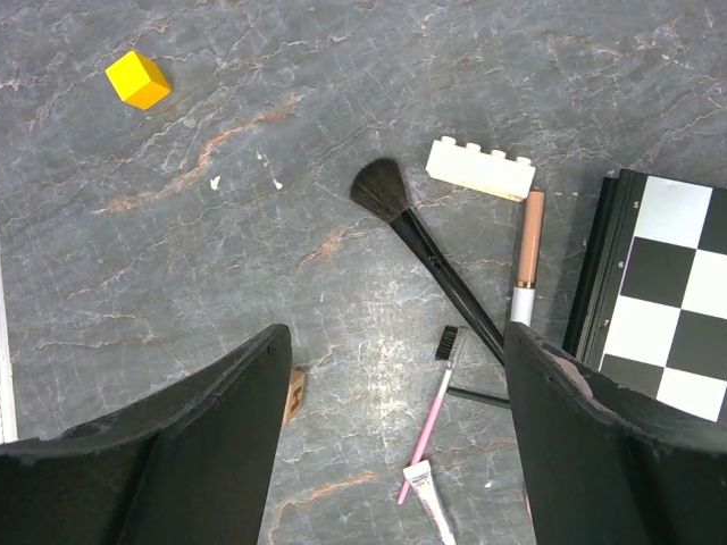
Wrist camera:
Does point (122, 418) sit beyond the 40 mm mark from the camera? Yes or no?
Yes

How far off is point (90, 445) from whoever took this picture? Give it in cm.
6.6 cm

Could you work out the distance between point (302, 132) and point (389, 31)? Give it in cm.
9.0 cm

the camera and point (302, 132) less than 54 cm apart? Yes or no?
Yes

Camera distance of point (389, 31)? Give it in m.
0.331 m

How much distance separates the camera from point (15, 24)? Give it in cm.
38.9 cm

